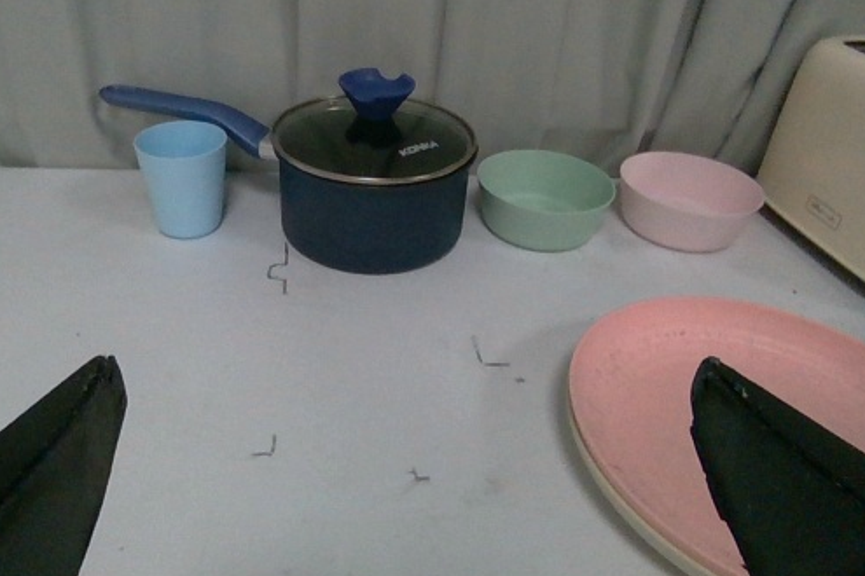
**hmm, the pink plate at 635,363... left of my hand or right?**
right

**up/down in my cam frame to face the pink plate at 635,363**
down

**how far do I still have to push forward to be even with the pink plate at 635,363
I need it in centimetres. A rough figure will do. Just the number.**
28

